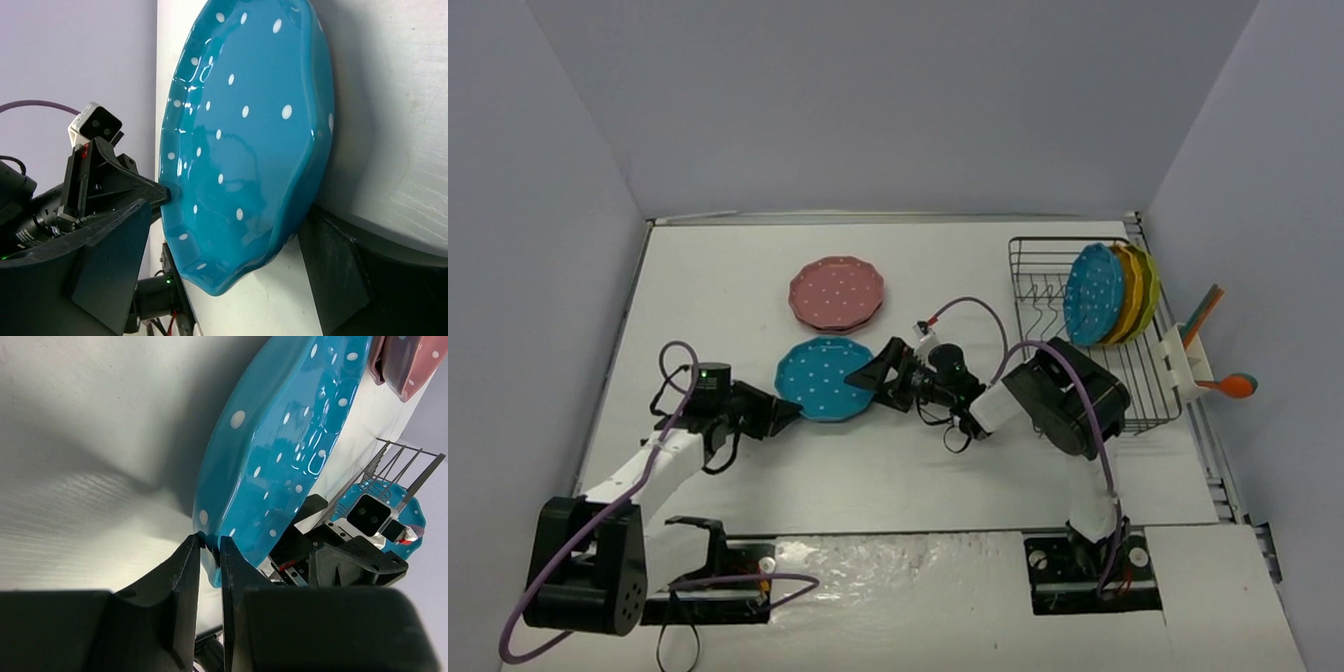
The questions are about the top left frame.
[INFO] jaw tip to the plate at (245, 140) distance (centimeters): 4.8
